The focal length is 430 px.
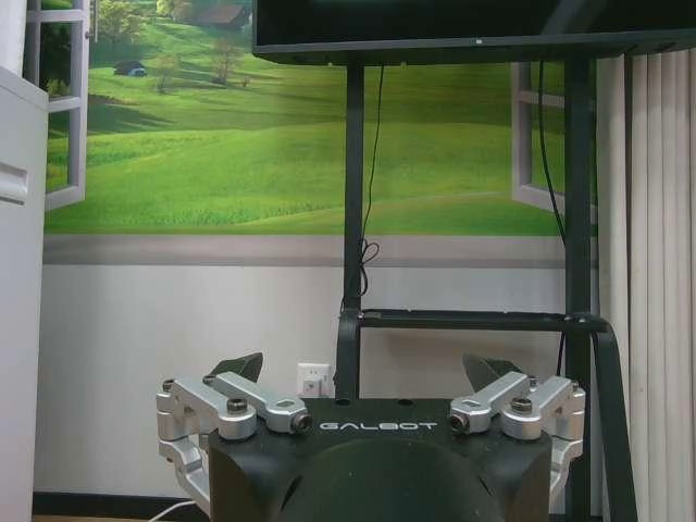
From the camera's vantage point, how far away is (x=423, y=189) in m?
1.103

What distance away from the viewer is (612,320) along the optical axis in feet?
3.152

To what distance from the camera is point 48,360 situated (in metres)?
1.155

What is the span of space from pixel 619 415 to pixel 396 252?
0.587 meters

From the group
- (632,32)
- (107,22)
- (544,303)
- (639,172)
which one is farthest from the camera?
(107,22)

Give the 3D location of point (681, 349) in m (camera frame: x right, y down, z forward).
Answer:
(0.747, 0.190, 0.921)

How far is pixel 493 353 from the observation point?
3.529ft

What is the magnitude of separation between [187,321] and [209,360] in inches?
4.73

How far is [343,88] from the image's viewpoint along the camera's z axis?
3.686 feet

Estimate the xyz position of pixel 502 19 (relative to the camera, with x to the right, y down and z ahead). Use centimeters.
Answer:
(33.0, -50.1, 86.0)

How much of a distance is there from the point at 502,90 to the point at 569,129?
21.9 centimetres

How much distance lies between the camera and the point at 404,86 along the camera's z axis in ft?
3.652

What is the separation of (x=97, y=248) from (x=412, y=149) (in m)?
0.893

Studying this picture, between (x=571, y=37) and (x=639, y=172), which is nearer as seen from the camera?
(x=571, y=37)

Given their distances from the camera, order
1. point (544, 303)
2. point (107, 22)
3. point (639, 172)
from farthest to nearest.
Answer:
point (107, 22) → point (544, 303) → point (639, 172)

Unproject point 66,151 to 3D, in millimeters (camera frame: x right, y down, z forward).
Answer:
(-759, -308, 1159)

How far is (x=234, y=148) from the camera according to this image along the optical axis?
1137 mm

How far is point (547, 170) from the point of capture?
41.04 inches

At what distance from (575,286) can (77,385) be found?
1296mm

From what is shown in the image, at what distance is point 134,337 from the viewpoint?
1143mm

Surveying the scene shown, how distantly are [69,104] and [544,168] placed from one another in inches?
50.49

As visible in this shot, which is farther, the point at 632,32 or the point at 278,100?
the point at 278,100
